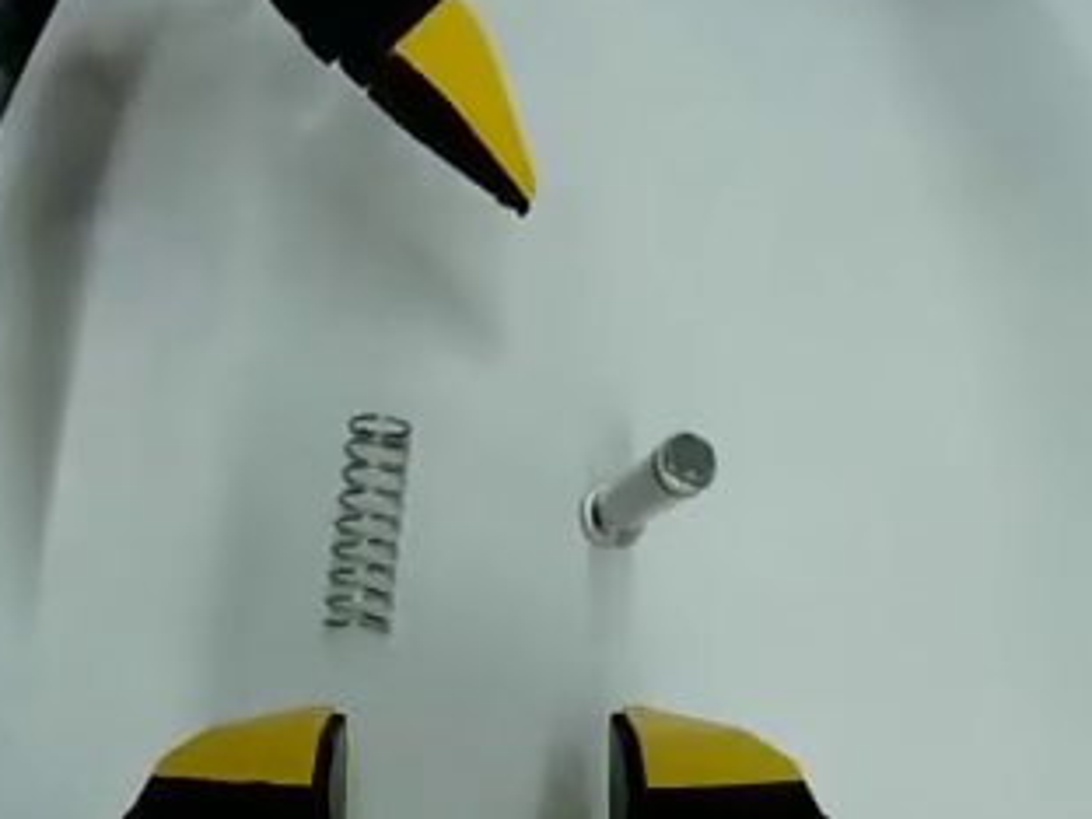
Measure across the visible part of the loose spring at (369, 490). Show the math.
Real size ≈ 5.4 cm
Opposite edges: (355, 630), (378, 415)
Size in pixels = √((378 − 355)² + (630 − 415)²) = 216 px
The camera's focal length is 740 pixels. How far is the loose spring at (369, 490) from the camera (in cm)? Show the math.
Distance from the camera = focal length × real size / size in pixels = 740 × 5.4 / 216 = 18.5 cm
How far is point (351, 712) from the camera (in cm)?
16.3
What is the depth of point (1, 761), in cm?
15.3
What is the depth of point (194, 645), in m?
0.167
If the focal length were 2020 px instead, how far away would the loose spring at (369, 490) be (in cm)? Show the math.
Distance from the camera = focal length × real size / size in pixels = 2020 × 5.4 / 216 = 50.5 cm
